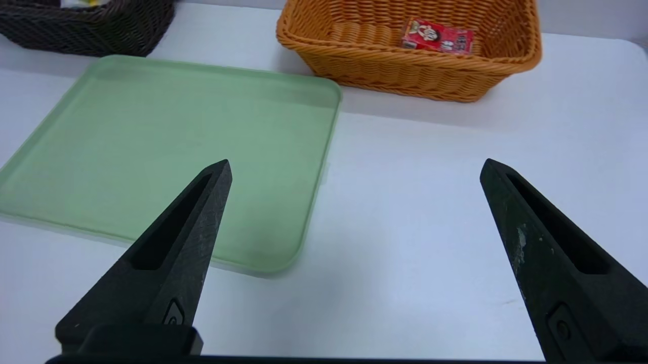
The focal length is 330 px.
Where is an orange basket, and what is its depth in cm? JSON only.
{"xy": [340, 32], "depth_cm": 49.5}
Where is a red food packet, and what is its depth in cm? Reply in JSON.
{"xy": [426, 36], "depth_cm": 42.4}
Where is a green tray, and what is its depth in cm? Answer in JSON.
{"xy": [154, 118], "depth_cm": 43.3}
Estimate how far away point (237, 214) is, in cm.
35.5
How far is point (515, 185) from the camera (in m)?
0.10
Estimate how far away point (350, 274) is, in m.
0.32
